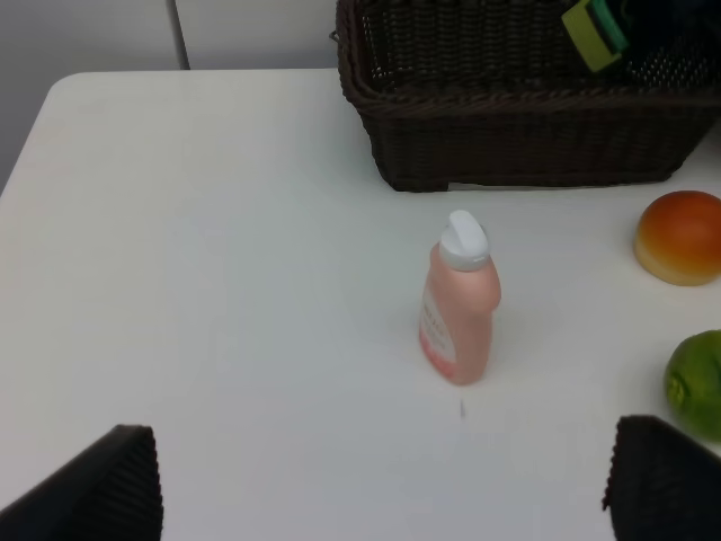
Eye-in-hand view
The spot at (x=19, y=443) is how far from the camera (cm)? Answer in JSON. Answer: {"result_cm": 40.2}
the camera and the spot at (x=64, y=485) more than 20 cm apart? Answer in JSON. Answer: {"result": false}
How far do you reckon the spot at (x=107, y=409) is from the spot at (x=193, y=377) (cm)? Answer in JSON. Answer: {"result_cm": 5.3}
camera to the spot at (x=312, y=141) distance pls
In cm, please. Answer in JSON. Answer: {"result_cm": 59.4}
